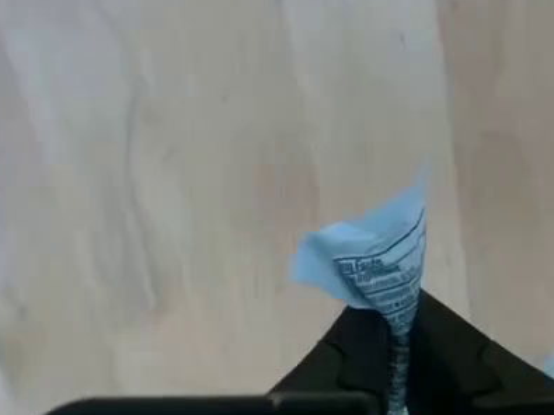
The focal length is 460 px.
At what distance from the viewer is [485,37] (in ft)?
0.431

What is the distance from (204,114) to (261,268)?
2.20 inches

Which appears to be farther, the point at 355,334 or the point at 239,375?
the point at 239,375

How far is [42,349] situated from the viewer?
18.9 centimetres

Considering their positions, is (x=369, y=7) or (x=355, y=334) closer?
(x=355, y=334)

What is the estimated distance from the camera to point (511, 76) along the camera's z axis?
5.21 inches

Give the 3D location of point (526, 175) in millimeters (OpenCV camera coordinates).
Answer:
(81, -10, 138)

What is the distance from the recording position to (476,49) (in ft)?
0.435

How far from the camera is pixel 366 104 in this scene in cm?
14.3

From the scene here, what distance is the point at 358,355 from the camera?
0.223 ft

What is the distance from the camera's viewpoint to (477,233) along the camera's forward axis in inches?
5.72

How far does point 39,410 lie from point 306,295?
0.122 m

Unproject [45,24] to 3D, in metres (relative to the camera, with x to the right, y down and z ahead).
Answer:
(-0.072, -0.058, 0.157)

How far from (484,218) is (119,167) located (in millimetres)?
125

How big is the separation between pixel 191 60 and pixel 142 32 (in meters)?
0.017

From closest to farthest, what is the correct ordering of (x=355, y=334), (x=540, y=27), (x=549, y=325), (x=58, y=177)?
(x=355, y=334), (x=540, y=27), (x=549, y=325), (x=58, y=177)

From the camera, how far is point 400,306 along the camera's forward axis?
0.085 meters

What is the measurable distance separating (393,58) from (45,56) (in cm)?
11.2

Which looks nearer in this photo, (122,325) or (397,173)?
(397,173)

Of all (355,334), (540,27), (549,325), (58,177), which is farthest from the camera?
(58,177)

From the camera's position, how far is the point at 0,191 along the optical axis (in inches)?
6.89

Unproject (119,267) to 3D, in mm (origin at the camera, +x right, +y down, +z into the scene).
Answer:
(-56, 22, 174)

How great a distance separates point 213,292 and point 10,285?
77 millimetres
